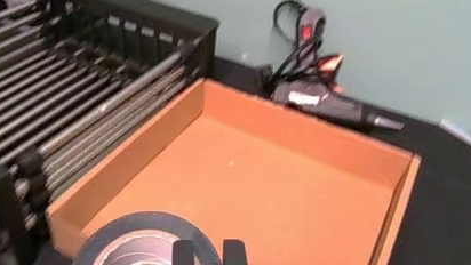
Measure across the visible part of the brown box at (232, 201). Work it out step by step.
Real size ~ 20.2 cm
Opposite edges: (108, 156), (388, 259)
Apparent size = sqrt((388 - 108)**2 + (259 - 156)**2) = 298 px
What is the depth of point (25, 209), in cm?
29.6
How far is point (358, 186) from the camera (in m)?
0.374
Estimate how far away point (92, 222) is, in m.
0.337
